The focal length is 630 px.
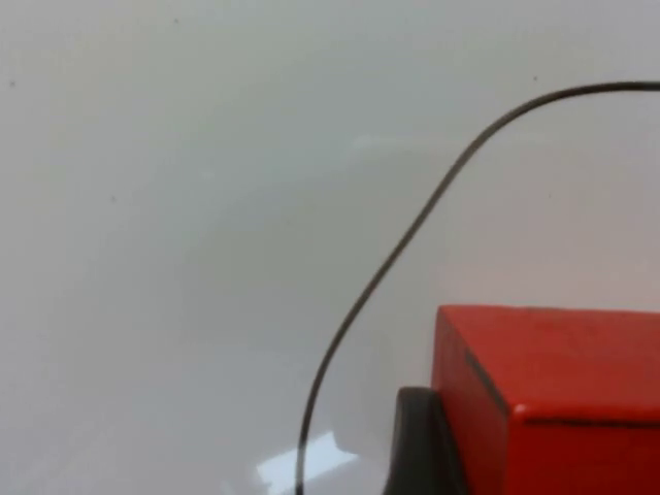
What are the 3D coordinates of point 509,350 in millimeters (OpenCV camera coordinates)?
(25, 12, 89)

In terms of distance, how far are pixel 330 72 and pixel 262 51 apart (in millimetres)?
13

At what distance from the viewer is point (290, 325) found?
126mm

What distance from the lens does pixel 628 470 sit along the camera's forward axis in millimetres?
70

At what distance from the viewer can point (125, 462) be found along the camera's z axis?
0.132 metres

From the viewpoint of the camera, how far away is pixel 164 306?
0.127 m

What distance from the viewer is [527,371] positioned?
0.080 metres

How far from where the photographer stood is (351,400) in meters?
0.128

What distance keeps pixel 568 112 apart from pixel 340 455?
0.080 metres

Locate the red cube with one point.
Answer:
[558,397]

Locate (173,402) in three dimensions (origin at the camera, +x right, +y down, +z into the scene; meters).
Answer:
(-0.032, 0.028, 0.130)

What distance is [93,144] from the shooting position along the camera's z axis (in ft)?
0.403

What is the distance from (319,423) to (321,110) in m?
0.062

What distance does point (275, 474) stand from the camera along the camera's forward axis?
0.131m

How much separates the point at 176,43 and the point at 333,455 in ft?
0.285
